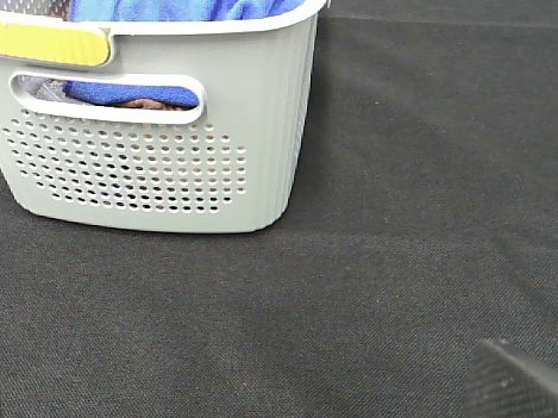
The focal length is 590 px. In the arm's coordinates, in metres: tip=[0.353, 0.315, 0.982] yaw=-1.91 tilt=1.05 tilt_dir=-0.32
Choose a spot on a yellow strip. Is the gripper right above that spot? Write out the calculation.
Yellow strip: at (12, 32)
Going straight down, the gripper lands: below the picture
Offset right in the picture ≈ -0.123 m
Offset up in the picture ≈ 0.240 m
Picture right, in the arm's axes = (cos(yaw), sin(yaw)) = (cos(-1.91), sin(-1.91)) = (-0.333, -0.943)
Picture up, in the arm's axes = (-sin(yaw), cos(yaw)) = (0.943, -0.333)
Move = offset right * picture right + offset up * picture up = -0.123 * (-0.333, -0.943) + 0.240 * (0.943, -0.333) = (0.267, 0.036) m
Goal = tip + move = (0.353, 0.315) + (0.267, 0.036) = (0.620, 0.351) m
Distance to move = sqrt(0.267^2 + 0.036^2) = 0.269 m
Lined up (within 0.02 m)? 0.269 >= 0.02, so no
